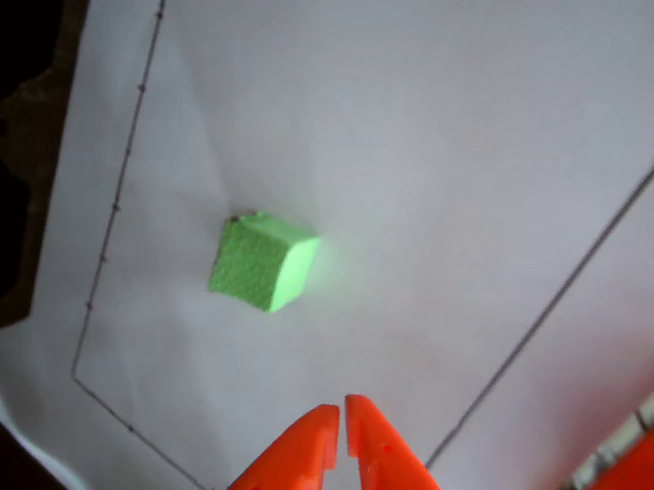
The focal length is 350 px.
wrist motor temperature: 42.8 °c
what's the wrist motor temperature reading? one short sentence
the wrist motor is reading 42.8 °c.
I want to know how far the spot at pixel (x=338, y=38) is from the camera.
15.3 centimetres
Quick one: depth of the block @ (x=263, y=261)?
14.3 centimetres
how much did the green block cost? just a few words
can't tell from a photo
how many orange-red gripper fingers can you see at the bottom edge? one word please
two
Tell me the distance between the block @ (x=263, y=261) and the spot at pixel (x=253, y=115).
7.6 centimetres
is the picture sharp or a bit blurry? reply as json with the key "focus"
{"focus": "a bit blurry"}
does the spot at pixel (x=197, y=148) sit further than 10 centimetres away from the lens
yes
